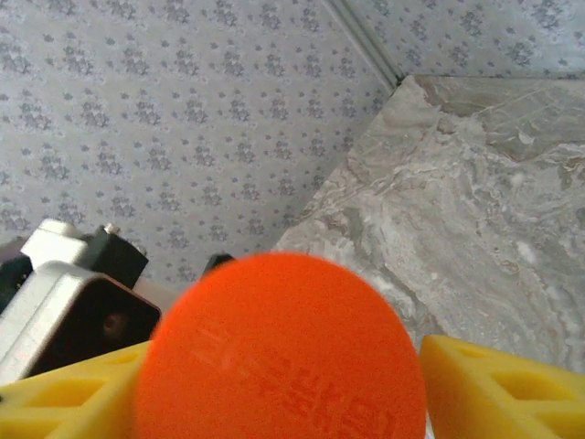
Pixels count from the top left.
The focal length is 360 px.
which farther the round orange cap @ (282, 351) or the spot at pixel (507, 149): spot at pixel (507, 149)
depth margin the spot at pixel (553, 280) over the spot at pixel (235, 376) (millimetres): 329
the spot at pixel (214, 374) distance from lens (millimetres): 61
camera range to the spot at pixel (465, 370) (millimetres): 71
measured depth of the spot at pixel (374, 244) (millimetres): 595
the spot at pixel (214, 374)–the round orange cap @ (282, 351) distance (millimetres): 12
estimated depth of the spot at pixel (406, 314) (millimetres): 489
distance between the spot at pixel (406, 314) and the spot at pixel (507, 149) (millimetres): 281
